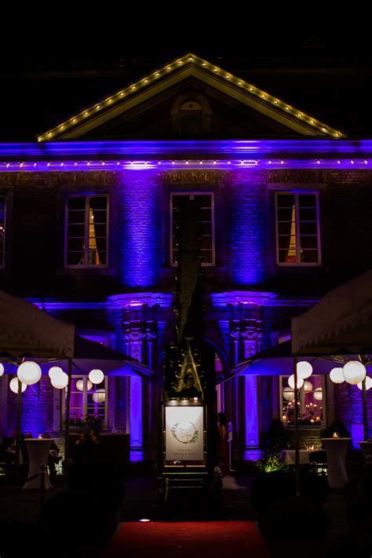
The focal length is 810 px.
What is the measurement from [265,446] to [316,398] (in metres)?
2.78

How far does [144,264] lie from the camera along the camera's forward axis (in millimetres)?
20625

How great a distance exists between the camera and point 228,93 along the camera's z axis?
21.4m

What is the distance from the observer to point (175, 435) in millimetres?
12234

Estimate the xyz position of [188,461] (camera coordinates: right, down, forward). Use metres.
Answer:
(0.04, 2.76, 12.22)

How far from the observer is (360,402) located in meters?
20.3

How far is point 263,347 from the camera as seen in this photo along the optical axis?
20266 millimetres

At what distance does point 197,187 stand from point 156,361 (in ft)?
15.0

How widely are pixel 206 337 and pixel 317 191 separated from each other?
479 cm

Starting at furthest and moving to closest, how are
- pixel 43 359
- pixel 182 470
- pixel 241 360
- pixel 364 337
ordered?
1. pixel 241 360
2. pixel 43 359
3. pixel 182 470
4. pixel 364 337

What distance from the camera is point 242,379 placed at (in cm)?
2003

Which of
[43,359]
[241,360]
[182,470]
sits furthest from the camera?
[241,360]

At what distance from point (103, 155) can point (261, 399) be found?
24.3ft

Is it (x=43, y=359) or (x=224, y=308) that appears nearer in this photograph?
(x=43, y=359)

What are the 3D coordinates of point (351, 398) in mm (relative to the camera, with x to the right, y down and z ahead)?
(4164, 2992, 20297)

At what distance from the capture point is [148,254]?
2067cm

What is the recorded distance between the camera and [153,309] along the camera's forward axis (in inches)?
794

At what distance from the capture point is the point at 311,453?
16188 mm

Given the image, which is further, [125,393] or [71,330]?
[125,393]

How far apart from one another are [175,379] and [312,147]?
10.3 m

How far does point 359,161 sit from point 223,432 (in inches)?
311

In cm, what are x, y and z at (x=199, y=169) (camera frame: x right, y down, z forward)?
(35, -283, 2086)

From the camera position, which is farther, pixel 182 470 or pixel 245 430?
pixel 245 430
